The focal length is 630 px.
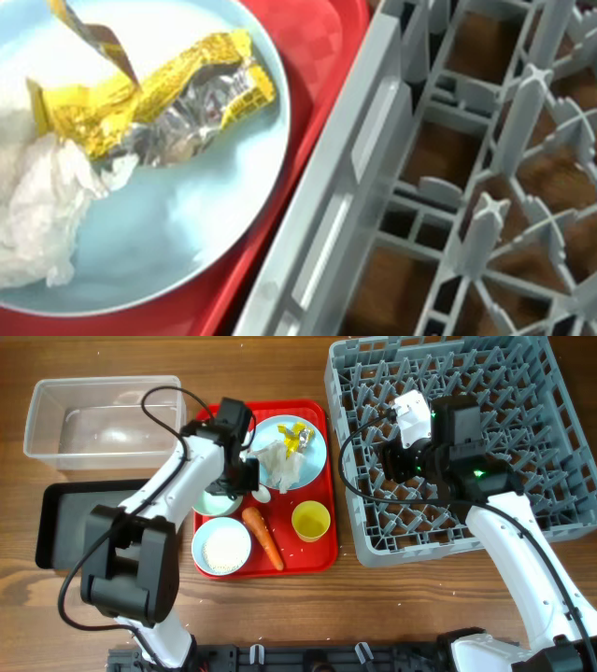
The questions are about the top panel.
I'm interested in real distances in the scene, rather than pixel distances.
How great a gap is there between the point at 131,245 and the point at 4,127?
0.242ft

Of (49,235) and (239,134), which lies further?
(239,134)

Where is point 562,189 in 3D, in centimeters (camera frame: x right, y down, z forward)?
(12.5, 1.0, 28.3)

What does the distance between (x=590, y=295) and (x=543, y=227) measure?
0.035 metres

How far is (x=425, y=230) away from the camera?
0.285 metres

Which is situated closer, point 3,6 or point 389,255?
point 389,255

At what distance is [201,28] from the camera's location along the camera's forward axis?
342 mm

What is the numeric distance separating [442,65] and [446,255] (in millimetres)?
96

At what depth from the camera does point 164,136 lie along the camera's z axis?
30.4 centimetres

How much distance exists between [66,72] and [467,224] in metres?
0.218

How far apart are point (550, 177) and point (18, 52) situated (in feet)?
0.907

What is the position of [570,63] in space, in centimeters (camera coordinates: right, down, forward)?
(13.4, -5.2, 29.9)

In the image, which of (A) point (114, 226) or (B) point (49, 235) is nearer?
(B) point (49, 235)

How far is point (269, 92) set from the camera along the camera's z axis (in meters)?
0.306

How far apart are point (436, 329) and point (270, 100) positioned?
132 mm

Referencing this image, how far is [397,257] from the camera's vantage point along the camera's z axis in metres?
0.287

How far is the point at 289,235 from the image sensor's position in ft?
0.651

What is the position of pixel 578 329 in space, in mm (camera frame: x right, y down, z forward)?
(119, 68, 249)

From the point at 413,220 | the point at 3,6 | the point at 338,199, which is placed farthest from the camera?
the point at 3,6

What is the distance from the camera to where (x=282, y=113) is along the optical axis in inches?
11.87

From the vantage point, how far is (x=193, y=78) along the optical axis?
1.009ft

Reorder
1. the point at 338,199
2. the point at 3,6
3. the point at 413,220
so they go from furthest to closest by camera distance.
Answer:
the point at 3,6
the point at 413,220
the point at 338,199

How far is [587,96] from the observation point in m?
0.302
